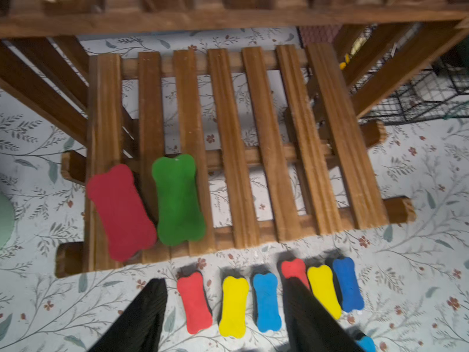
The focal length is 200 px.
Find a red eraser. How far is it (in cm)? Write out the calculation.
Location: (129, 226)
Edge pixels: (103, 173), (136, 252)
Apparent span = √((136 - 103)² + (252 - 173)²) = 86 px
Actual span ≈ 6.6 cm
Distance from the camera = focal length × actual span / apparent span = 200 × 6.6 / 86 = 15.3 cm
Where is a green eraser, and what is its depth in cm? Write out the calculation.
Location: (181, 225)
Edge pixels: (171, 158), (183, 241)
Apparent span = √((183 - 171)² + (241 - 158)²) = 84 px
Actual span ≈ 6.6 cm
Distance from the camera = focal length × actual span / apparent span = 200 × 6.6 / 84 = 15.7 cm
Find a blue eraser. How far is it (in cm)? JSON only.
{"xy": [266, 282], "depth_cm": 29.2}
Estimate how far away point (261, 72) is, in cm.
22.0
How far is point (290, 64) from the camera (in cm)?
22.6
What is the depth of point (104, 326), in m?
0.28
